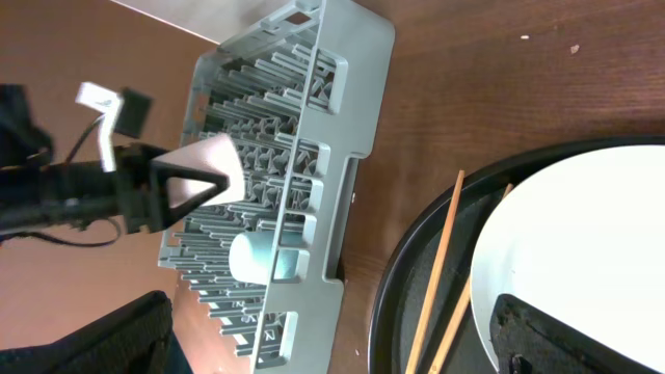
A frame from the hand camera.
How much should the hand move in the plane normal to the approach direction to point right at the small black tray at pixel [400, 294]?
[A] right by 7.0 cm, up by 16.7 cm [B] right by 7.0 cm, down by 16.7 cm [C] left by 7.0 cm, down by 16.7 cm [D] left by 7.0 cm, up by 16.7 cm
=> B
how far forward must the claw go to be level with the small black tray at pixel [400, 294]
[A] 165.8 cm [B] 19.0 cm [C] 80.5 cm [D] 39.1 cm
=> B
